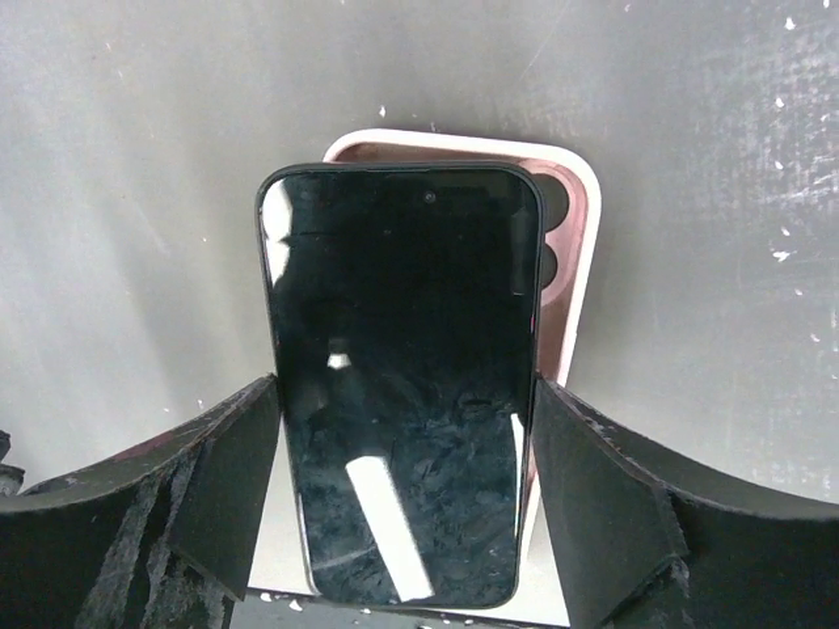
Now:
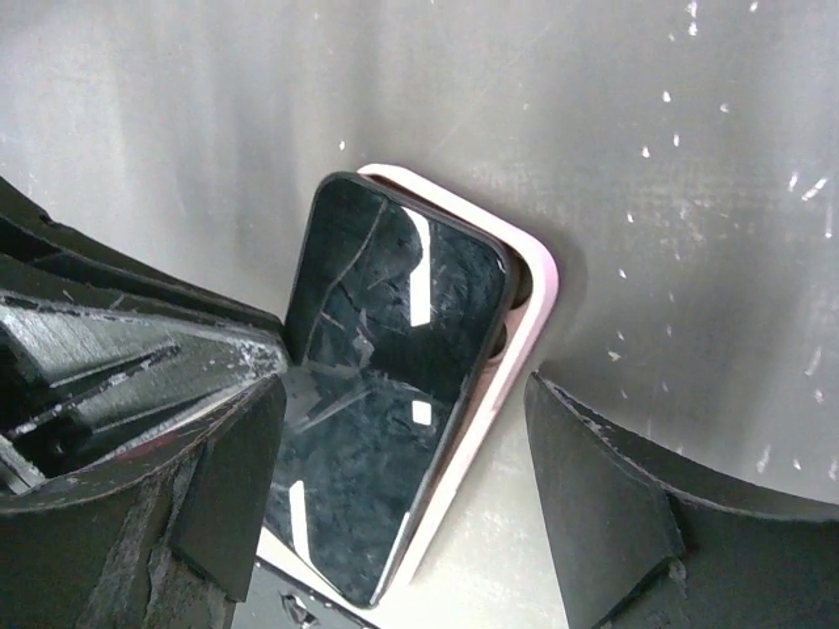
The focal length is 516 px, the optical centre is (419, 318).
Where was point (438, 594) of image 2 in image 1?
hidden
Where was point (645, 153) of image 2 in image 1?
[785, 23]
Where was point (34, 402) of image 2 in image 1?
hidden
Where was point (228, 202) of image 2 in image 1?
[230, 219]
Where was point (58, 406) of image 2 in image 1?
hidden
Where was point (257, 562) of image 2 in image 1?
[364, 609]
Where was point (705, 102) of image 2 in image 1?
out of view
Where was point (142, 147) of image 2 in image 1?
[81, 186]
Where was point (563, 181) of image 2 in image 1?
[686, 80]
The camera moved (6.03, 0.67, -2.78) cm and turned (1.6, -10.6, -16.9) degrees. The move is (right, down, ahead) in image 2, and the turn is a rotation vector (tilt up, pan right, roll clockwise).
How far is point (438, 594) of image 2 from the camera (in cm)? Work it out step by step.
Match in image 1: hidden, so can't triangulate
Depth ~ 18.9 cm
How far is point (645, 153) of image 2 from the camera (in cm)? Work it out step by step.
Match in image 1: (785, 23)
Lens distortion: small
Corrected for the turn = (785, 23) rotated by (-1.6, 10.6, 16.9) degrees = (1031, 143)
Disparity in x = 1031 - 645 = 386 px
Pixels from centre = 1031 - 419 = 612 px
Depth = (focal length * move right - pixels from centre * move ahead) / disparity = (516 * 6.03 - 612 * (-2.78)) / 386 = (3111.48 - (-1701.36)) / 386 = 4812.84 / 386 = 12.5 cm
